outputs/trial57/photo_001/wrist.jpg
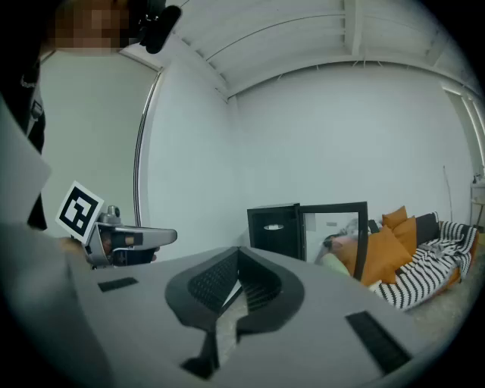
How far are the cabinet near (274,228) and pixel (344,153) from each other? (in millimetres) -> 1024 mm
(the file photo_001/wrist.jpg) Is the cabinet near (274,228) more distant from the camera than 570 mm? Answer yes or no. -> yes
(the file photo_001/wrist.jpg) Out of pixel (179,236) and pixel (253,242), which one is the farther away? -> pixel (253,242)
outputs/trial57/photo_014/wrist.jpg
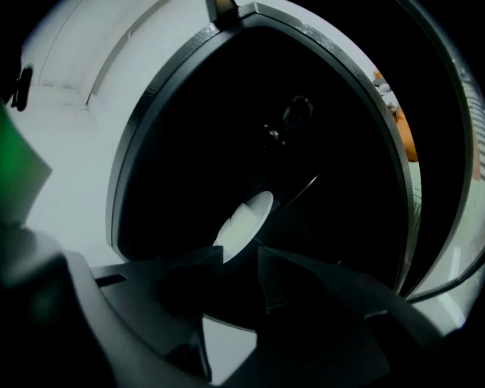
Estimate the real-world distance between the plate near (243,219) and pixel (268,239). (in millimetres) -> 310 mm
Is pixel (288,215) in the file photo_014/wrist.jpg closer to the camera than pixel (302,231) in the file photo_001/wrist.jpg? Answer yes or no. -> yes
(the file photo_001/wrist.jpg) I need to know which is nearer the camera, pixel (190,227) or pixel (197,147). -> pixel (190,227)
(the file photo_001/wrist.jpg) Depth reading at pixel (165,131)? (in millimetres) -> 683 mm
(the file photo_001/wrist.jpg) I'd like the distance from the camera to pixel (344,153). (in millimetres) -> 893 mm
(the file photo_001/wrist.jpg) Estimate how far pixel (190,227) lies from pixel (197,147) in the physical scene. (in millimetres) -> 689 mm
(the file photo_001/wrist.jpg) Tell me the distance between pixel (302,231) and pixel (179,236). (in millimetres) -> 794 mm
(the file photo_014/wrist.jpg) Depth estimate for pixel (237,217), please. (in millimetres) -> 171 mm
